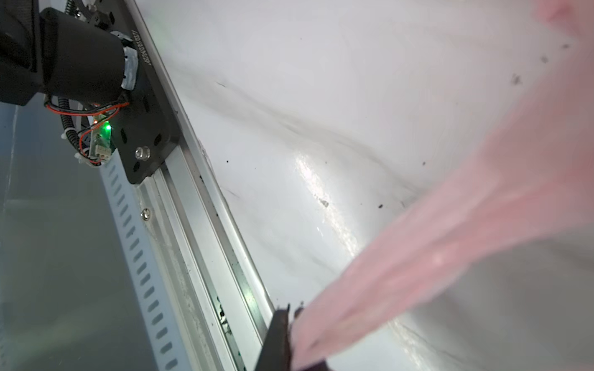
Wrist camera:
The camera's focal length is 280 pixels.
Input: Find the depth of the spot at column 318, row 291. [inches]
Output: 6.5
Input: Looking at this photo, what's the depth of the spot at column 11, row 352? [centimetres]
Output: 39.8
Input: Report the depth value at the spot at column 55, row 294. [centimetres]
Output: 33.2
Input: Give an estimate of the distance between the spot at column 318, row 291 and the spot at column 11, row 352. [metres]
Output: 0.504
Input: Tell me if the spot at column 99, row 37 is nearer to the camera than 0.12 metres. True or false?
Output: False
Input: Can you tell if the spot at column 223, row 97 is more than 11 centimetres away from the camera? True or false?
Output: True
